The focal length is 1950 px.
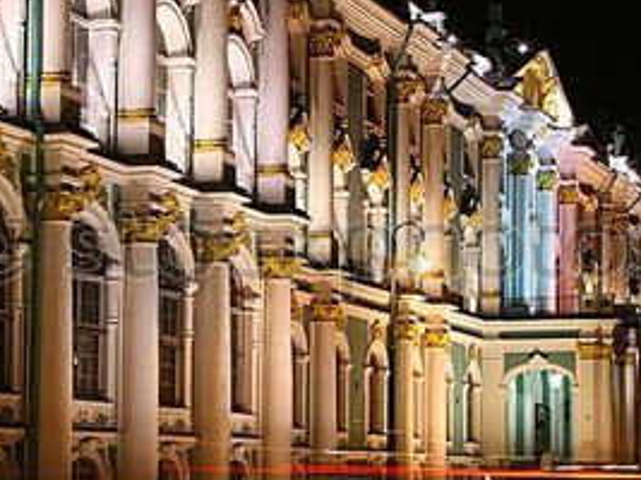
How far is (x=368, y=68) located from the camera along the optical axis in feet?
208

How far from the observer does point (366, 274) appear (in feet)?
201

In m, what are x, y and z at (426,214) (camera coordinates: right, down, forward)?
(3.67, -0.87, 67.77)

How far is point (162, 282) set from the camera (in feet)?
150

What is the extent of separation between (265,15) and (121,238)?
975cm

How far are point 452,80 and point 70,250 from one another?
32648 millimetres

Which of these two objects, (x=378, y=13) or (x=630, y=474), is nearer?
(x=378, y=13)

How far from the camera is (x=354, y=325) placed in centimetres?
6102

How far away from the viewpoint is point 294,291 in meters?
54.9

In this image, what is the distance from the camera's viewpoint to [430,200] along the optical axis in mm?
68207

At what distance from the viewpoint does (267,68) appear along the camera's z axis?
50.1 meters

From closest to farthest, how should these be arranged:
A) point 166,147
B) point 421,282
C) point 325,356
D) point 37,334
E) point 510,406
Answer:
point 37,334 → point 166,147 → point 325,356 → point 421,282 → point 510,406

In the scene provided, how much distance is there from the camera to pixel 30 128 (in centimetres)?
3844

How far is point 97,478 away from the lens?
42.1m

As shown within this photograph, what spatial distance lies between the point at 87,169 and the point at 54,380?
4.54 m

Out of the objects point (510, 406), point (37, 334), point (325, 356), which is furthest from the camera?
point (510, 406)

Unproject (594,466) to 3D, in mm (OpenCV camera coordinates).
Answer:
(11074, 9180, 78955)

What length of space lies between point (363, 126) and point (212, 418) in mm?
18492

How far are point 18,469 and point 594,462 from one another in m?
44.7

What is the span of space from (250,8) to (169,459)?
11.9 meters

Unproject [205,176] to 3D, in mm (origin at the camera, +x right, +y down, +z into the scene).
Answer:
(-2760, -1524, 46757)
